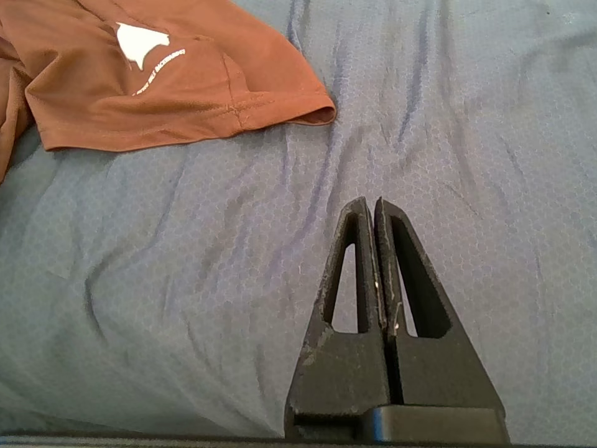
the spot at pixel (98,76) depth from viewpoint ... 386 millimeters
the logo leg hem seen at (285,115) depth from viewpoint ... 336 millimeters
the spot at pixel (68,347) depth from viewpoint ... 295 millimeters
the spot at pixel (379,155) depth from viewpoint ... 318 millimeters
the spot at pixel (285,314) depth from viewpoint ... 266 millimeters
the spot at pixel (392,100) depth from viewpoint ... 351 millimeters
